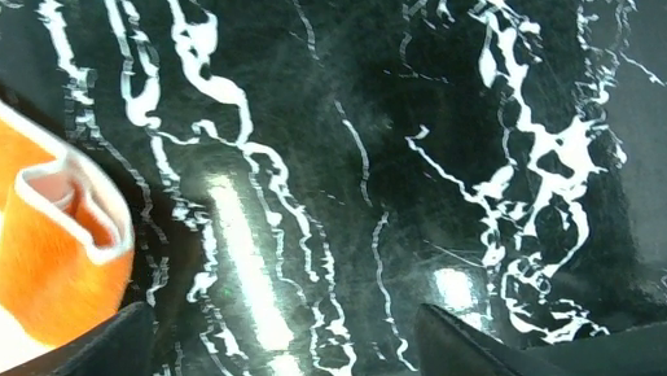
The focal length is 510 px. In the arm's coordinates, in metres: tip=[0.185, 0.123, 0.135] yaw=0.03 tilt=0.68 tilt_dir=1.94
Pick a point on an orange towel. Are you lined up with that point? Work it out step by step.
Orange towel: pixel (3, 234)
Where the gripper would land if lowered vertically: (346, 235)
Error right in the image ≈ -0.152 m
Error up in the image ≈ 0.008 m
Image right, in the arm's axes = (cos(yaw), sin(yaw)) = (cos(0.03), sin(0.03)) = (1.000, 0.030)
Image up, in the arm's axes = (-sin(yaw), cos(yaw)) = (-0.030, 1.000)
Move = error right · image right + error up · image up = -0.152 · (1.000, 0.030) + 0.008 · (-0.030, 1.000) = (-0.152, 0.003) m
Goal = tip + move = (0.185, 0.123) + (-0.152, 0.003) = (0.033, 0.126) m
Length of the move = √((-0.152)² + 0.003²) = 0.152 m
Lined up (within 0.02 m)? 0.152 ≥ 0.02, so no
